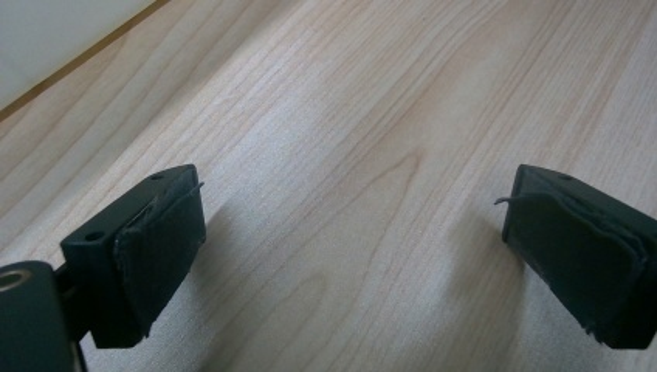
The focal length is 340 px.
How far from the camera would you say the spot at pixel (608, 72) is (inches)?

The distance from the camera to the spot at pixel (608, 72) is 4.9in.

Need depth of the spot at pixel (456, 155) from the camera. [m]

From the lens, the spot at pixel (456, 155) is about 0.109m away.

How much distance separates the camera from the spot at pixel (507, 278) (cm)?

In this image, the depth of the spot at pixel (507, 278) is roughly 9.3cm.

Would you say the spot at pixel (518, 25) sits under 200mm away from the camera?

yes

